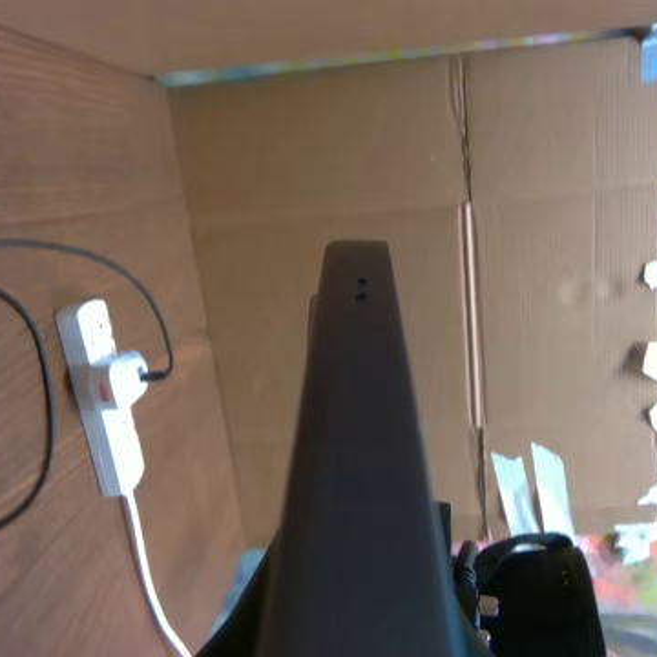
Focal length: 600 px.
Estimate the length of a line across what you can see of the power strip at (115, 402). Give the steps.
Actual span ≈ 20.3 cm
Opposite edges: (89, 302), (136, 482)
Span in the image = √((136 − 89)² + (482 − 302)²) = 186 px
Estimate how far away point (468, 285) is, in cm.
92.5
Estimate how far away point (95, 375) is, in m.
0.571
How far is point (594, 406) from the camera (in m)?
0.960
